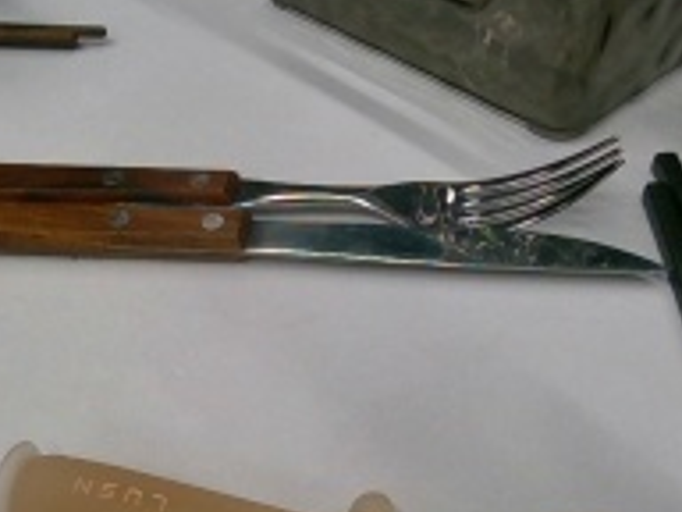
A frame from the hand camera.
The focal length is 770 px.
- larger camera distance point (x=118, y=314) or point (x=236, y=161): point (x=236, y=161)
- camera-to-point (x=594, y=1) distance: 21.7 centimeters
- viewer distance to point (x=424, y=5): 25.7 centimeters
